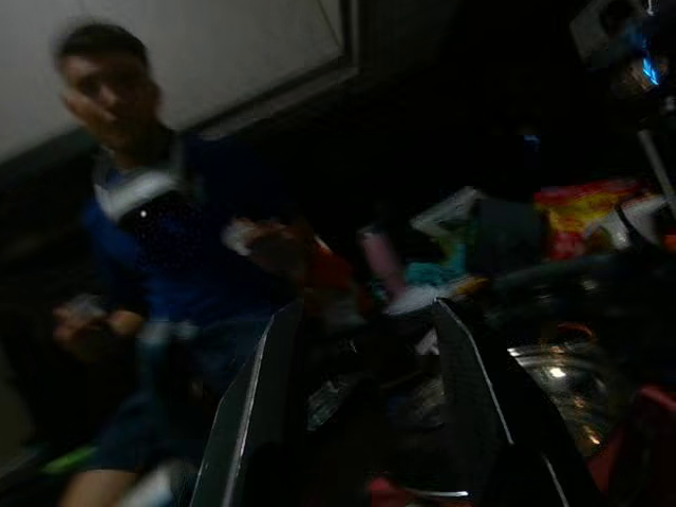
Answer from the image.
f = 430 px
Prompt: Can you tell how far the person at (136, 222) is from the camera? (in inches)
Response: 34.2 inches or so.

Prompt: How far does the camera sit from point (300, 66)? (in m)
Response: The camera is 1.022 metres from point (300, 66).

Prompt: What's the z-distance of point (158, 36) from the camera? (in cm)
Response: The camera is 86.1 centimetres from point (158, 36).

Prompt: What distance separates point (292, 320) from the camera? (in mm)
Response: It's 93 millimetres away.

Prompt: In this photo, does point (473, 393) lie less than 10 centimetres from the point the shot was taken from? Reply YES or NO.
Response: YES

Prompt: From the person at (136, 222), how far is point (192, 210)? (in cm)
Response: Approximately 11.2 centimetres.

